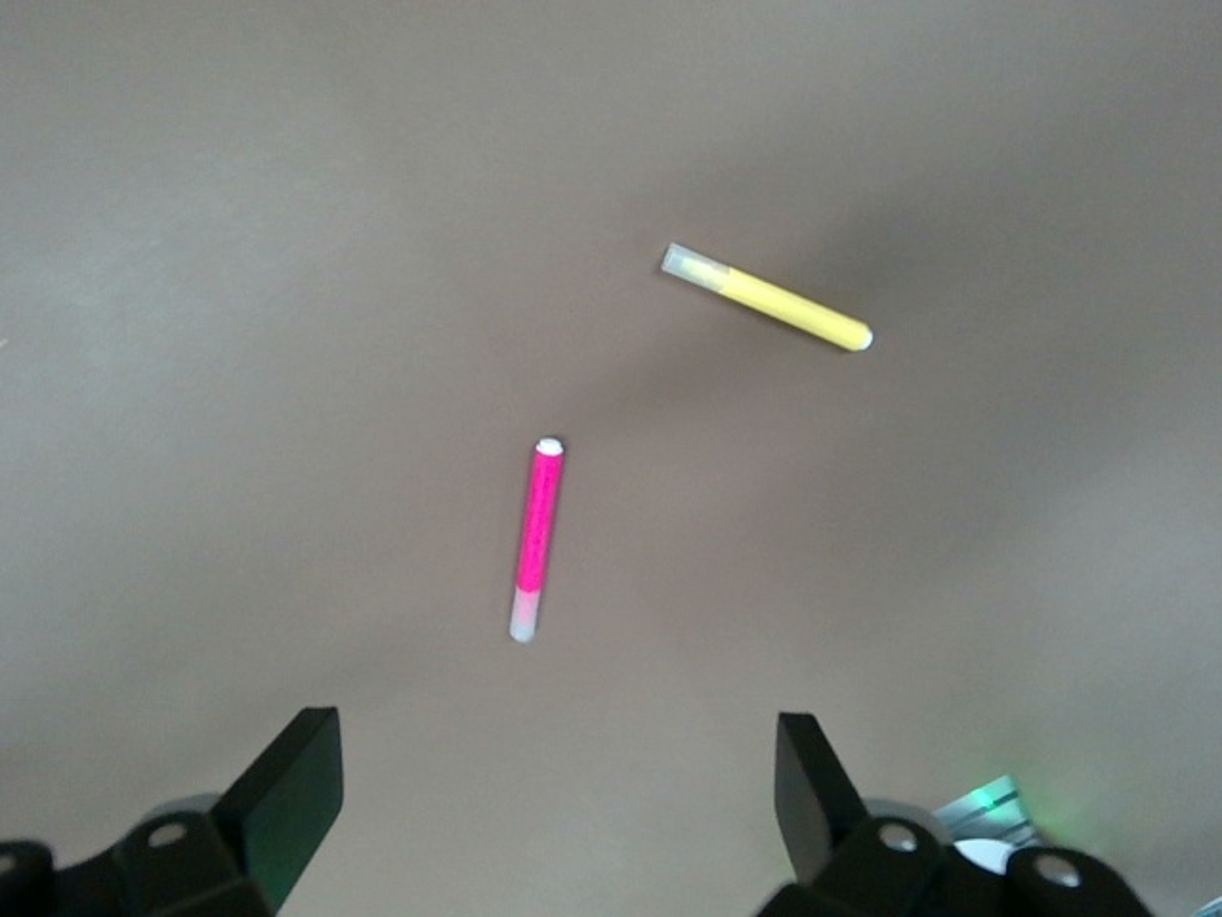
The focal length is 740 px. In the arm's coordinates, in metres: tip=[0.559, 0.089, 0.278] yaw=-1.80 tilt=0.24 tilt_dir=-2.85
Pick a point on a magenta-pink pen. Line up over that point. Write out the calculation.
Magenta-pink pen: pixel (548, 453)
Spot straight below the gripper: (532, 413)
Gap right in the picture ≈ 0.007 m
Gap up in the picture ≈ -0.023 m
Picture right, in the arm's axes = (cos(yaw), sin(yaw)) = (cos(-1.80), sin(-1.80)) = (-0.227, -0.974)
Picture up, in the arm's axes = (-sin(yaw), cos(yaw)) = (0.974, -0.227)
Move = gap right × picture right + gap up × picture up = 0.007 × (-0.227, -0.974) + (-0.023) × (0.974, -0.227) = (-0.024, -0.002) m
Target = tip + move = (0.559, 0.089) + (-0.024, -0.002) = (0.535, 0.087) m
Length of the move = √((-0.024)² + (-0.002)²) = 0.024 m
Already lined up (within 0.02 m)? 0.024 ≥ 0.02, so no
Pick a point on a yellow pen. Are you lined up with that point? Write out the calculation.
Yellow pen: pixel (736, 285)
Spot straight below the gripper: (532, 413)
Gap right in the picture ≈ 0.115 m
Gap up in the picture ≈ 0.071 m
Picture right, in the arm's axes = (cos(yaw), sin(yaw)) = (cos(-1.80), sin(-1.80)) = (-0.227, -0.974)
Picture up, in the arm's axes = (-sin(yaw), cos(yaw)) = (0.974, -0.227)
Move = gap right × picture right + gap up × picture up = 0.115 × (-0.227, -0.974) + 0.071 × (0.974, -0.227) = (0.043, -0.128) m
Target = tip + move = (0.559, 0.089) + (0.043, -0.128) = (0.602, -0.039) m
Length of the move = √(0.043² + (-0.128)²) = 0.135 m
Lined up (within 0.02 m)? 0.135 ≥ 0.02, so no
